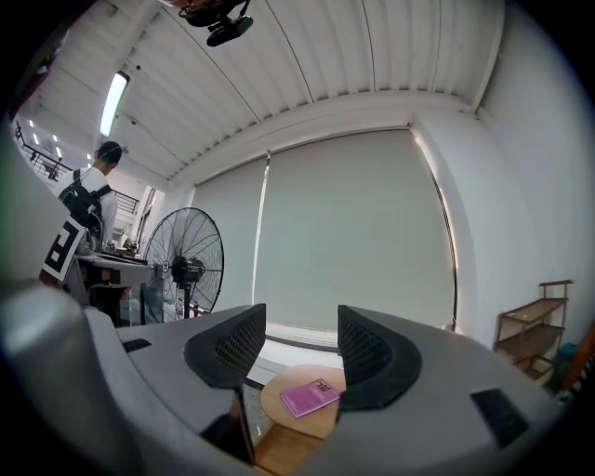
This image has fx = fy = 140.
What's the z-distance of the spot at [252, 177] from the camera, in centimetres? 170.5 centimetres
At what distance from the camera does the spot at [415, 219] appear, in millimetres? 947 millimetres
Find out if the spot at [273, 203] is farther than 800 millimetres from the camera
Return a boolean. true
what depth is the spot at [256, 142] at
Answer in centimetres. 161.6 centimetres
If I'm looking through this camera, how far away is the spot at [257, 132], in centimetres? 155.5 centimetres
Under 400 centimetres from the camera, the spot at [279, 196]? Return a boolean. true
